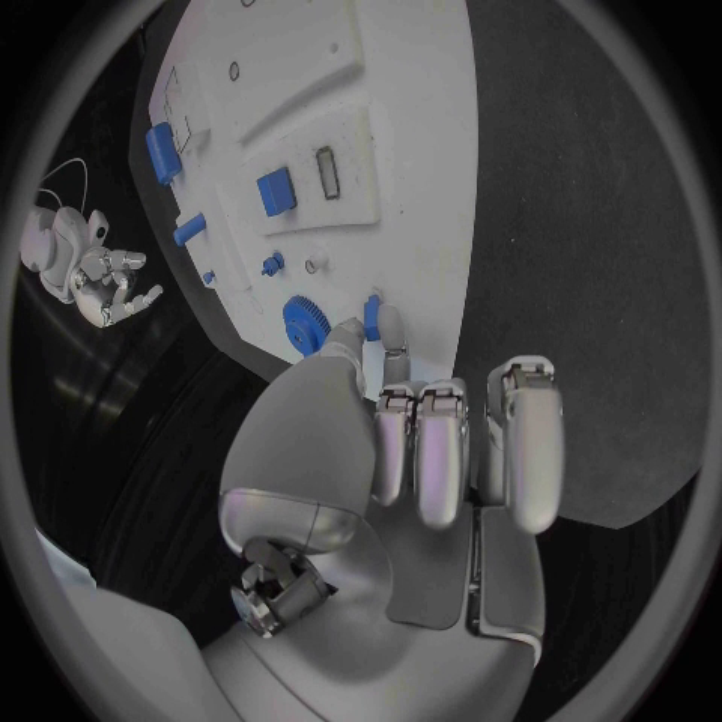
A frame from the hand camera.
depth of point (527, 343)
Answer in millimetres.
107 millimetres.

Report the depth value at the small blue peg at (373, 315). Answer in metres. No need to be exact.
0.13 metres.

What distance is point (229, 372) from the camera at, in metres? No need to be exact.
1.22 metres.

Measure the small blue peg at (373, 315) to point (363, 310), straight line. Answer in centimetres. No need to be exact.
3 centimetres.

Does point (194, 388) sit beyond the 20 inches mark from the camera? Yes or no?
Yes.

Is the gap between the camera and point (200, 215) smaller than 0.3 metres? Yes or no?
Yes.

